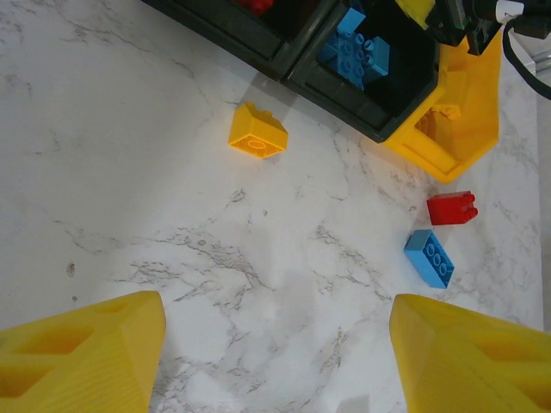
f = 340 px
For my lab report, what is the width of the yellow lego at [256, 133]?
[1] 4 cm
[2] 9 cm
1
Please tell me the depth of the yellow bin at [452, 128] as seen from the camera.
[1] 75 cm
[2] 38 cm
[3] 53 cm
2
Who is nearer to the camera, the shorter blue lego at [424, 249] or the yellow lego at [256, 133]?
[1] the yellow lego
[2] the shorter blue lego
1
